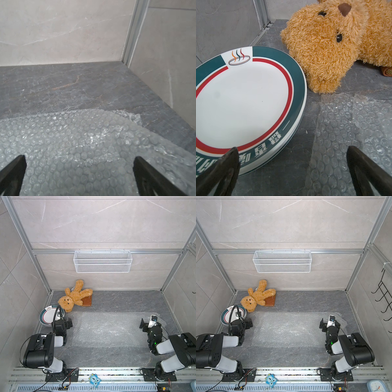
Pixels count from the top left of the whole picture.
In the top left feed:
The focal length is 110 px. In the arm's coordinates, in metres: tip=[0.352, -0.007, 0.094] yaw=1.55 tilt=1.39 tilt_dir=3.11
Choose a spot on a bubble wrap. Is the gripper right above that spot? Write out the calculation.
Bubble wrap: at (65, 144)
Where the gripper would land: (81, 191)
Offset right in the image ≈ -0.027 m
Offset up in the image ≈ 0.060 m
Image right, in the arm's axes = (cos(yaw), sin(yaw)) = (cos(1.55), sin(1.55)) = (0.021, 1.000)
Image up, in the arm's axes = (-sin(yaw), cos(yaw)) = (-1.000, 0.021)
Move = offset right × image right + offset up × image up = -0.027 × (0.021, 1.000) + 0.060 × (-1.000, 0.021) = (-0.061, -0.026) m
Target = tip + move = (0.352, -0.007) + (-0.061, -0.026) = (0.291, -0.033) m
Distance to move = √((-0.061)² + (-0.026)²) = 0.066 m
Lined up (within 0.02 m)? 0.066 ≥ 0.02, so no
